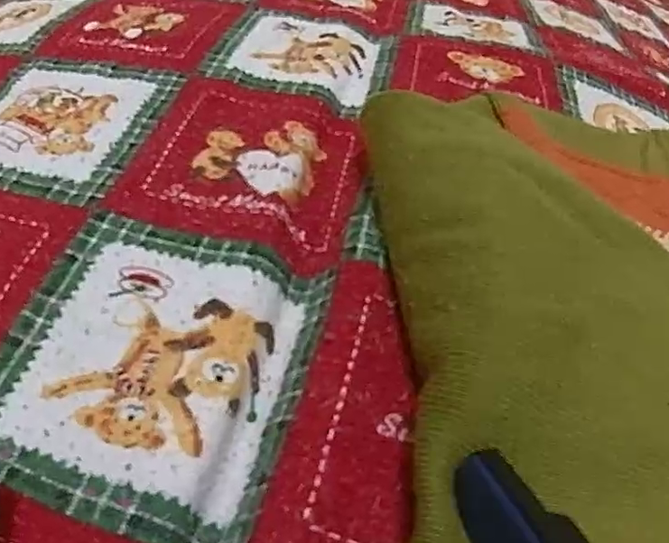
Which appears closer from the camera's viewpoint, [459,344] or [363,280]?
[459,344]

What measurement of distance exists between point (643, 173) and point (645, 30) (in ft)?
1.131

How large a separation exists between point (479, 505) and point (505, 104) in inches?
6.84

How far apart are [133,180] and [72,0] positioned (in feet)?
0.676

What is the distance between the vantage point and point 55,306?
5.64 inches

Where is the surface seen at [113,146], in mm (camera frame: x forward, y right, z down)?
(197, -84, -50)

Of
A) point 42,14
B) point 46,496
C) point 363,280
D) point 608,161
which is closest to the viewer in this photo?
point 46,496

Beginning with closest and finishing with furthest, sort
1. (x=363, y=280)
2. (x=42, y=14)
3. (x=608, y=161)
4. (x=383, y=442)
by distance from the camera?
(x=383, y=442) → (x=363, y=280) → (x=608, y=161) → (x=42, y=14)

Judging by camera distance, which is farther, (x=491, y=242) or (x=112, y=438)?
(x=491, y=242)

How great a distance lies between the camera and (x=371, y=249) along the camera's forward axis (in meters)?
0.174

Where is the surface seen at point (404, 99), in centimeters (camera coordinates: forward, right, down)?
(18.6, 2.6, -5.9)

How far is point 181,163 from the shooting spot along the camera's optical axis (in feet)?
0.640

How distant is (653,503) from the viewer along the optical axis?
0.324 feet

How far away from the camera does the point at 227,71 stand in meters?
0.245

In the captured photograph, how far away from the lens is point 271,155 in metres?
0.205

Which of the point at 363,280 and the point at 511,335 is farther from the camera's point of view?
the point at 363,280

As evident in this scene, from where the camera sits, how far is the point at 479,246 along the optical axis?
14.3 centimetres

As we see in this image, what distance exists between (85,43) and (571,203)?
0.242 meters

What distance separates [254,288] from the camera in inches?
6.29

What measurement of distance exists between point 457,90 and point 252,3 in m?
0.139

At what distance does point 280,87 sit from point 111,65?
0.083 meters

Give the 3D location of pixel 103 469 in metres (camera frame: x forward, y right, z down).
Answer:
(0.114, -0.052, 0.046)

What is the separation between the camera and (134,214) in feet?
0.570
